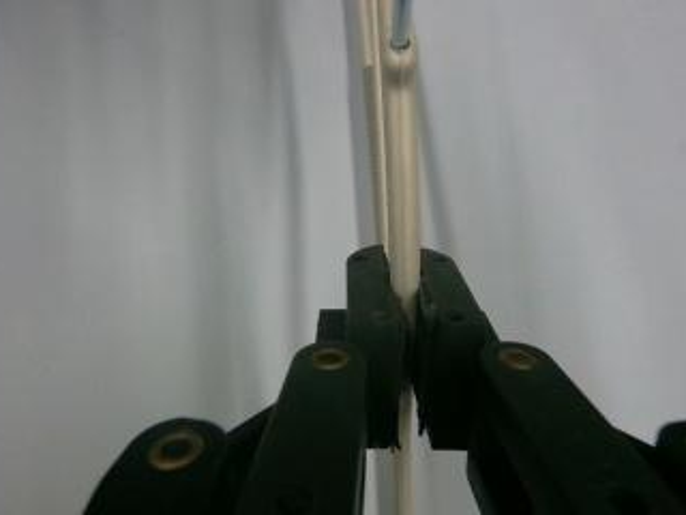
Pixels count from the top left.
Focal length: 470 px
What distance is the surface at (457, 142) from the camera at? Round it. 9 inches.
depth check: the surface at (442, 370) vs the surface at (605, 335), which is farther The surface at (605, 335).
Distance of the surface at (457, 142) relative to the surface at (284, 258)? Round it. 4 inches.
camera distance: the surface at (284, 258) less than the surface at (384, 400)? No.
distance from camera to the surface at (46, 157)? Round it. 8 inches.
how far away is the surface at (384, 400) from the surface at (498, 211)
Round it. 6 inches.
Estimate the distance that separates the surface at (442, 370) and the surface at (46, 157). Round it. 8 inches.
